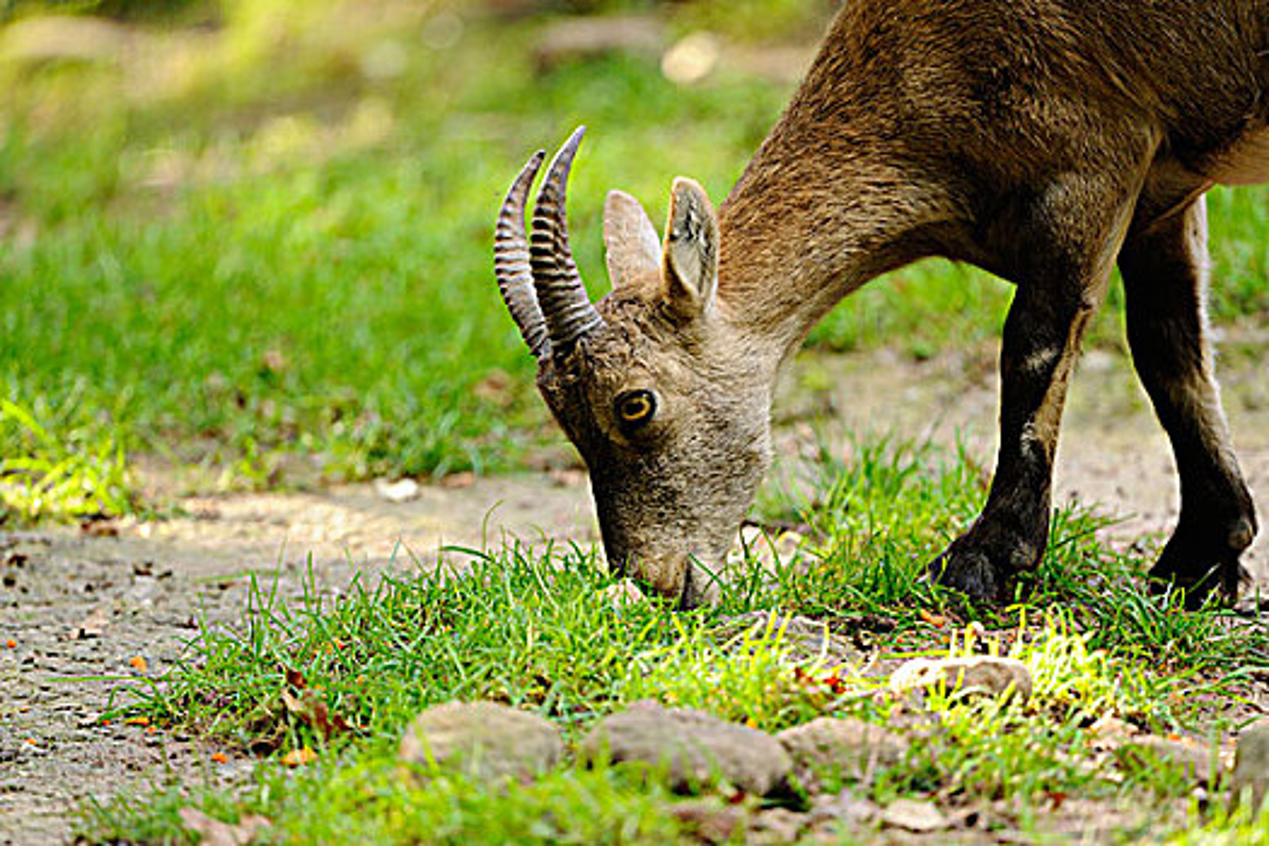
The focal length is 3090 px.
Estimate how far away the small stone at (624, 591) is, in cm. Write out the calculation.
Edge pixels: (602, 597), (641, 590)
True span ~ 12.3 cm
Apparent span = sqrt((641 - 602)**2 + (597 - 590)**2) = 40 px
Depth = focal length * true span / apparent span = 3090 * 12.3 / 40 = 950.2 cm
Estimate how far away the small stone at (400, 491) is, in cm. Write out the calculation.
Edge pixels: (375, 491), (420, 488)
True span ~ 21.1 cm
Apparent span = sqrt((420 - 375)**2 + (491 - 488)**2) = 45 px
Depth = focal length * true span / apparent span = 3090 * 21.1 / 45 = 1448.9 cm
